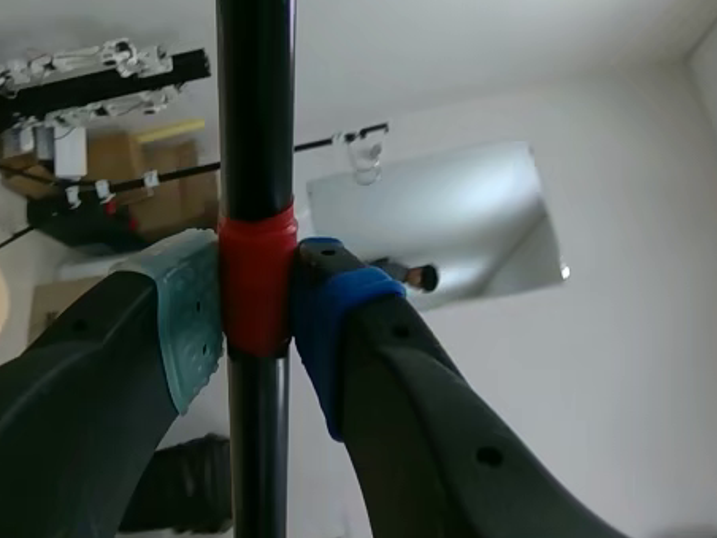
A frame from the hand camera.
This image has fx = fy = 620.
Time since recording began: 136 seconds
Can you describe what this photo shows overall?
A gripper with two dark fingers is closed around an upright black rod at a band of red wrapping. Behind it is a pale wall with a mirror, and on the left are cardboard boxes and dark bars with white fittings. The room appears tilted in the view.
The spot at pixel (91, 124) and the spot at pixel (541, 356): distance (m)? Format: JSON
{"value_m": 1.80}
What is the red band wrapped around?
The upright black rod
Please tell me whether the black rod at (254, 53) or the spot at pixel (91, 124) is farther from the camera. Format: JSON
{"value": "spot at pixel (91, 124)"}
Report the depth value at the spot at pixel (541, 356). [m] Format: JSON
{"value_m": 2.33}
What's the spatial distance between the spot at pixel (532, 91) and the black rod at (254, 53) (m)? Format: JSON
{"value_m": 2.57}
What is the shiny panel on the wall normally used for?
Seeing your reflection
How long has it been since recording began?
136 seconds
